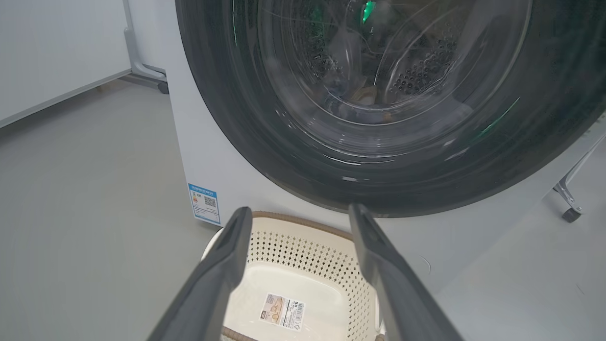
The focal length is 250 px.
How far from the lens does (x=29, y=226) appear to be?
42.3 cm

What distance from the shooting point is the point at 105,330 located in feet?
1.180

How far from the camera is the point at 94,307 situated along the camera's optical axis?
0.376 meters

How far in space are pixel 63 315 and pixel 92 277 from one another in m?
0.066

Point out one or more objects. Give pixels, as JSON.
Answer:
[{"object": "clothes", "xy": [366, 96]}, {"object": "washing machine door", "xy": [391, 181]}, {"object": "blue sticker", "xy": [204, 203]}]

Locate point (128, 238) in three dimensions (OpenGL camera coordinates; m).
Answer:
(-0.346, -0.135, -0.477)

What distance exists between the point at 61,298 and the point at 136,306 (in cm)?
11.6

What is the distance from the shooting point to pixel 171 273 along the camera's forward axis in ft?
1.474

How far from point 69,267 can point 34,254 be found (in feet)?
0.218

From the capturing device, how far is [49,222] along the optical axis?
0.443m

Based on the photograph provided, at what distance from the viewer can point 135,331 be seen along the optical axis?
37.3 centimetres

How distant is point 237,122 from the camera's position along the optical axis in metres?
0.341

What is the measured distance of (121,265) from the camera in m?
0.437

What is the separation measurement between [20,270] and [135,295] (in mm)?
192

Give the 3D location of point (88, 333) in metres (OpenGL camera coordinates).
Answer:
(-0.331, -0.250, -0.349)
